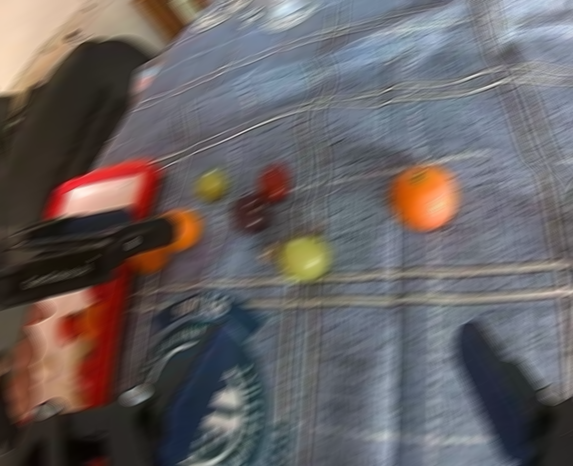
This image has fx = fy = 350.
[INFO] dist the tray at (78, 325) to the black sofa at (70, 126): 983 mm
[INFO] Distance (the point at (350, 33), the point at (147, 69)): 871 mm
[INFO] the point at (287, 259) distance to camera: 196 mm
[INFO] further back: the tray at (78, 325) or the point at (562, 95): the tray at (78, 325)
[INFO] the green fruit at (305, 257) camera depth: 191 mm
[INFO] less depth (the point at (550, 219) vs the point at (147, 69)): the point at (550, 219)
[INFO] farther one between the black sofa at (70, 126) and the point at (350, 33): the black sofa at (70, 126)
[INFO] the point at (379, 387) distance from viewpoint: 156 mm
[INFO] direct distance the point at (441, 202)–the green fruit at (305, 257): 79 mm
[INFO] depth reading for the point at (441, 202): 160 mm
